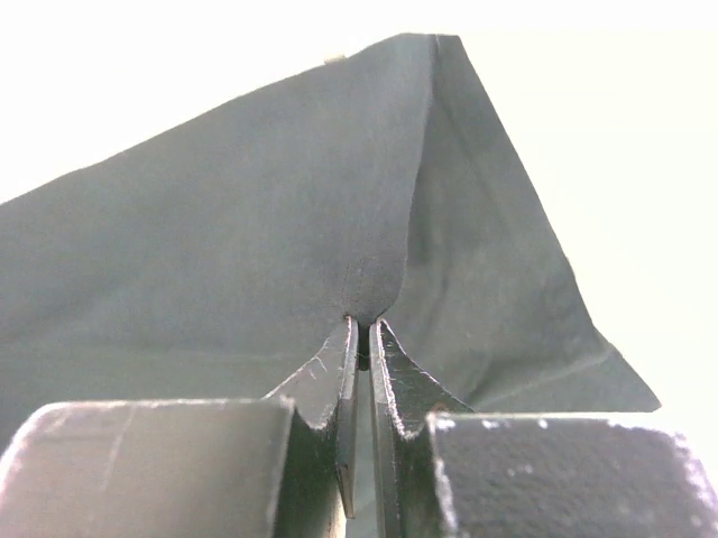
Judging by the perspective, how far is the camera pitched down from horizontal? 70°
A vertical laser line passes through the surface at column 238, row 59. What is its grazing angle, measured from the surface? 90°
